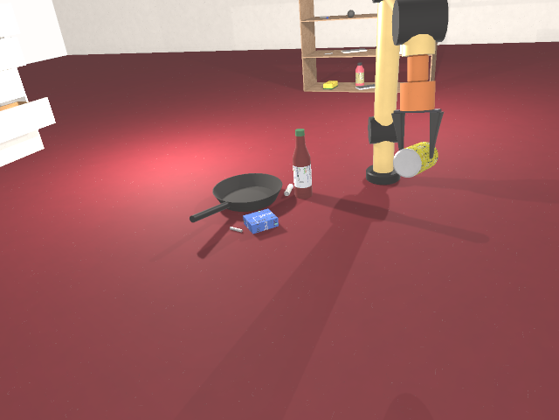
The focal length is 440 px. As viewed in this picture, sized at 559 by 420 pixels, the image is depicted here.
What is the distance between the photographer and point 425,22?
0.919 m

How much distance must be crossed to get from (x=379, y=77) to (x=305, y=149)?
320mm

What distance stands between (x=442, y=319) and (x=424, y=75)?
0.527 metres

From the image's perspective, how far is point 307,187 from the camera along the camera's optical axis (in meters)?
1.483

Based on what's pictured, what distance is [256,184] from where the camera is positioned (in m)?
1.612

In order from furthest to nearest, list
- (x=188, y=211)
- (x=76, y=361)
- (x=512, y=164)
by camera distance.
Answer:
1. (x=512, y=164)
2. (x=188, y=211)
3. (x=76, y=361)

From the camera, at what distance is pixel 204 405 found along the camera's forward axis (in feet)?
2.593

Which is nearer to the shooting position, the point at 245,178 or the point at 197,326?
the point at 197,326

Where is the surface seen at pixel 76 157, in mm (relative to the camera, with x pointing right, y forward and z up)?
(-954, 2082, 244)

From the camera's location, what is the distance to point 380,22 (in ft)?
4.278

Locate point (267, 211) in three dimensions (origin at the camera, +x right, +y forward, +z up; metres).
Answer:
(-0.037, 1.373, -0.004)

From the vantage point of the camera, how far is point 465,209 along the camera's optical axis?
52.90 inches

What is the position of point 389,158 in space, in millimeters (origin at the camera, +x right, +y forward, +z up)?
(377, 1524, 176)

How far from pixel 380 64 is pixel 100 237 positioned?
1016 mm

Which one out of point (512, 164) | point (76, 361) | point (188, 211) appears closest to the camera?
point (76, 361)

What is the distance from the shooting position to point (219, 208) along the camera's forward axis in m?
1.380

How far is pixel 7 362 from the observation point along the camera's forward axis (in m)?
0.925

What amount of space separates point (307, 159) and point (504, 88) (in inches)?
68.52

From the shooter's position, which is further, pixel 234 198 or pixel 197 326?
pixel 234 198

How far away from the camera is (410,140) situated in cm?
192.4

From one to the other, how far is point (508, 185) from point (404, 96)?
2.280ft

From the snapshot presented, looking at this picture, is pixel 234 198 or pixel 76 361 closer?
pixel 76 361

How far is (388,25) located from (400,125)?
1.421 feet
